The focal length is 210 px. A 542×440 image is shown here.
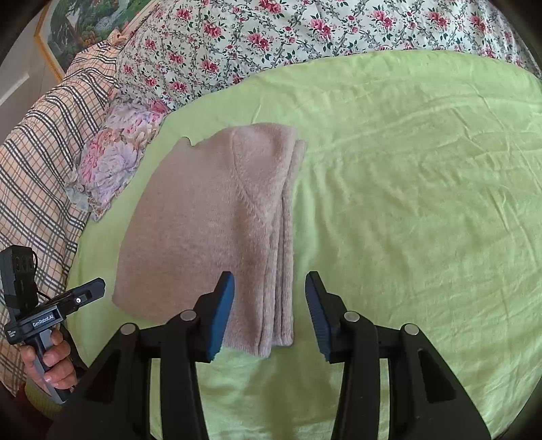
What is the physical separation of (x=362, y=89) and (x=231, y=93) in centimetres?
29.3

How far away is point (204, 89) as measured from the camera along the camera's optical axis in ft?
1.519

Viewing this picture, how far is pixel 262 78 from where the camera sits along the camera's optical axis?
0.388 m

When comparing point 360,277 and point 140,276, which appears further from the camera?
point 140,276

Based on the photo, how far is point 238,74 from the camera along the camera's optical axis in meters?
0.420

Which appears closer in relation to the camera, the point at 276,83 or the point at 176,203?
the point at 176,203

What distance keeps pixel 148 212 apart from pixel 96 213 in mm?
440

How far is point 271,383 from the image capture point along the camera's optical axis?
0.446 ft

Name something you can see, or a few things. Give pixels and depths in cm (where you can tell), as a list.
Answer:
- flowered quilt [287, 37]
- checked blanket [41, 162]
- folded beige knit garment [210, 229]: 18.9 cm
- green sheet [406, 202]: 16.5 cm
- flowered pillow [116, 162]: 49.4 cm

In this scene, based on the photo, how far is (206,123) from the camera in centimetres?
40.6

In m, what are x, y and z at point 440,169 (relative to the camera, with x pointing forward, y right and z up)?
(0.159, 0.177, 0.059)

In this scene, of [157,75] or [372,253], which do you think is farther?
[157,75]

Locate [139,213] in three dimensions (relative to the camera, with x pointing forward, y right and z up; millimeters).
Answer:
(237, -171, 17)

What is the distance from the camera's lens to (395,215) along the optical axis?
16.4cm

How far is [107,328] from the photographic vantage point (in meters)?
0.193

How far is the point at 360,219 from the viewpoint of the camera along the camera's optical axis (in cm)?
18.4

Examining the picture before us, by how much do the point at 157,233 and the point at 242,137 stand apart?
156 millimetres

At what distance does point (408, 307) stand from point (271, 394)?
4.88 inches
